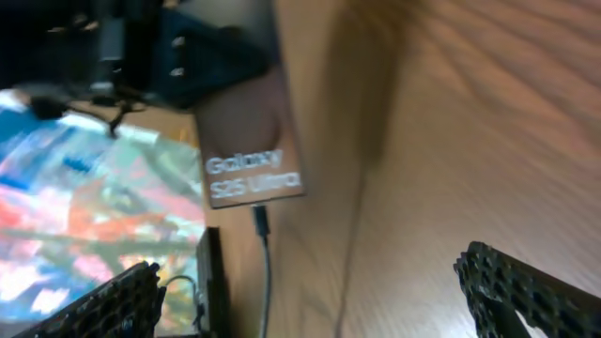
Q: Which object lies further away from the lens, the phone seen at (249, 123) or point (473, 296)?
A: phone seen at (249, 123)
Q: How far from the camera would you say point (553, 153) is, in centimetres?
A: 14
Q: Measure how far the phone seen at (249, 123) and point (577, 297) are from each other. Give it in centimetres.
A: 20
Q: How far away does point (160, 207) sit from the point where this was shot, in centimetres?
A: 96
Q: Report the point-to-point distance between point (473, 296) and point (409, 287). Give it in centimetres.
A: 12
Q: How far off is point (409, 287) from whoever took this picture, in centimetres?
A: 19
